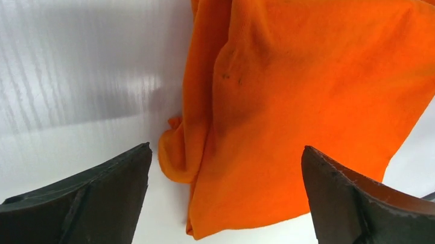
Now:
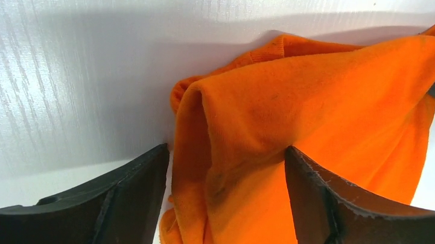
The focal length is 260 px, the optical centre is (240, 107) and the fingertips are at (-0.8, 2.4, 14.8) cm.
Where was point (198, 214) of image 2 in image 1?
[203, 115]
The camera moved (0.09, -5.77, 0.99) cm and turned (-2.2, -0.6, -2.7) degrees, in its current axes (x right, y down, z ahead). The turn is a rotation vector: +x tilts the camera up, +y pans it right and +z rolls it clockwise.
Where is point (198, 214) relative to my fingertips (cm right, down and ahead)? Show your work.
In image 1: (203, 115)
Lens distortion: small
With the camera's turn undone = (203, 115) rotated by (2.2, 0.6, 2.7) degrees = (206, 103)
Disparity in y = 103 - 214 = -111 px
Pixels from centre = 103 - 107 = -4 px
Depth = (focal length × move down - pixels from centre × move ahead) / disparity = (260 × (-5.77) - (-4) × 0.99) / (-111) = (-1500.2 - (-3.96)) / (-111) = -1496.24 / (-111) = 13.5 cm
Right of the camera = (x - centre x) × depth / focal length = (198 - 240) × 13.5 / 260 = -2.2 cm
Down from the camera = (y - centre y) × depth / focal length = (214 - 107) × 13.5 / 260 = 5.6 cm
Offset = (right, down, depth) - fingertips = (-2.2, 5.6, 13.5) - (-0.8, 2.4, 14.8) = (-1.4, 3.2, -1.3) cm
Would the fingertips close on that exact spot? maybe
